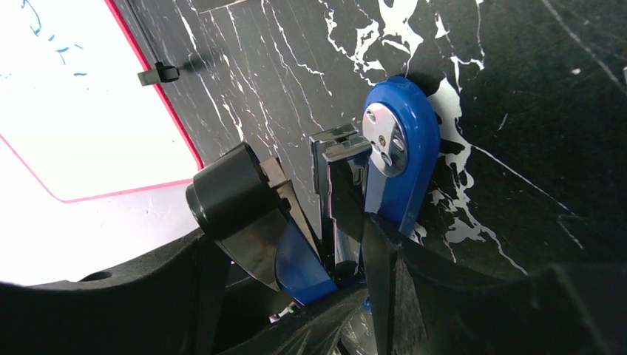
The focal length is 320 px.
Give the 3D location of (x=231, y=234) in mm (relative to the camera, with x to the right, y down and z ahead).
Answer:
(-26, 17, 102)

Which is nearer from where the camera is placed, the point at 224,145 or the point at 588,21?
the point at 588,21

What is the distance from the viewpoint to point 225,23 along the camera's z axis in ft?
0.688

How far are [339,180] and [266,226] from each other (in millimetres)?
37

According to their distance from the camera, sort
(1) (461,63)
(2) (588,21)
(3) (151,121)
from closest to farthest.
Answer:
(2) (588,21) < (1) (461,63) < (3) (151,121)

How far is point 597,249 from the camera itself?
0.288 feet

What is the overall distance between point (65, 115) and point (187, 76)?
15.7 centimetres

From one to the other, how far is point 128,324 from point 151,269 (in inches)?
0.73

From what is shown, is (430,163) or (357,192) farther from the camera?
(357,192)

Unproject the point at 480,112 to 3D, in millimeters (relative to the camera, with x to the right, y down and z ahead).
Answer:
(50, -20, 96)

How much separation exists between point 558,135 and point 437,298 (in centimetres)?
5.6

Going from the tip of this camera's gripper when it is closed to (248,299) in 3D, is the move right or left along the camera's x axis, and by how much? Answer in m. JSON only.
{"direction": "left", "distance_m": 0.028}

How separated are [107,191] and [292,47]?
0.387 m

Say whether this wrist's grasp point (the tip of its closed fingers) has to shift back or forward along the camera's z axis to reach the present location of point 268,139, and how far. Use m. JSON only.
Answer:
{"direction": "forward", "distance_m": 0.099}

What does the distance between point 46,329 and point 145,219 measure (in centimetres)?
67.0

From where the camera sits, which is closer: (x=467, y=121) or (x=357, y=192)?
(x=467, y=121)

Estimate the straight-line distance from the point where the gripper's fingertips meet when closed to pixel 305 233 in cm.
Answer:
2.6

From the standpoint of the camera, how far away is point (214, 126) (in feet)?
1.195

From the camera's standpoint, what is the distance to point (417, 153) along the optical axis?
10.5cm

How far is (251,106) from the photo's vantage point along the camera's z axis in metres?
0.245

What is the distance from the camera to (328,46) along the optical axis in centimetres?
13.8

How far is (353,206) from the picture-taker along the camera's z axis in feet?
0.440

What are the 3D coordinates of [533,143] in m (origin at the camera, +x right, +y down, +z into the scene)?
(0.061, -0.010, 0.088)

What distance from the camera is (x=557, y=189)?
8.8 cm

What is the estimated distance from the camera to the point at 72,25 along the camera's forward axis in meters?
0.302

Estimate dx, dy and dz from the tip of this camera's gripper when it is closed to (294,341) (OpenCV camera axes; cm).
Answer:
(-0.2, 6.0, 0.5)

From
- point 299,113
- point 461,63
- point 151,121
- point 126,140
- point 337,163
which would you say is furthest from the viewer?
point 126,140
